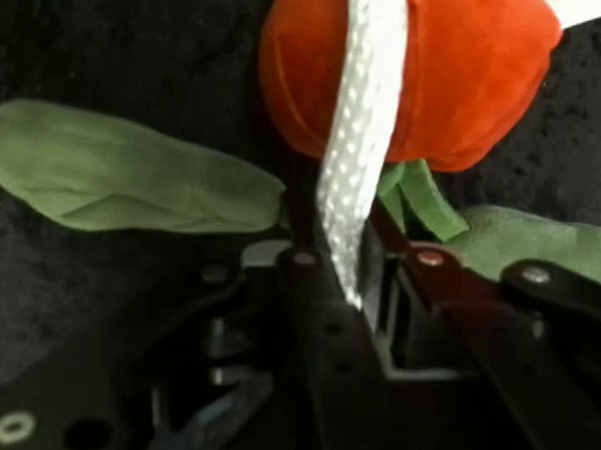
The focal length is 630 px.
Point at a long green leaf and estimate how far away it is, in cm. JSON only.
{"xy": [131, 173], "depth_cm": 18.5}
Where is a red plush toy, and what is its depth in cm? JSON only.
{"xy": [463, 56], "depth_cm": 17.0}
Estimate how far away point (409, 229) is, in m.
0.204
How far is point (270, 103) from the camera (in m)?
0.196
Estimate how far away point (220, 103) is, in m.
0.212
